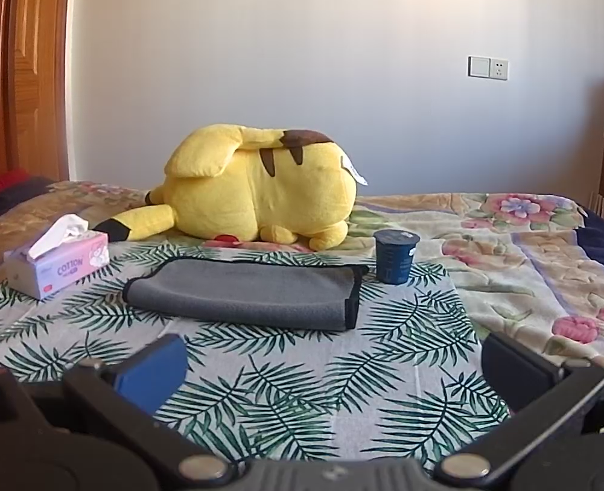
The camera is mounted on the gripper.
Is point (448, 362) at a shallower depth than point (369, 64)? (Y/N)
=> Y.
Tell me which of point (100, 94) and point (494, 228) sits nearer to the lens.
=> point (494, 228)
How far back from the lens is point (250, 222) in inches? Digits only.
=> 33.4
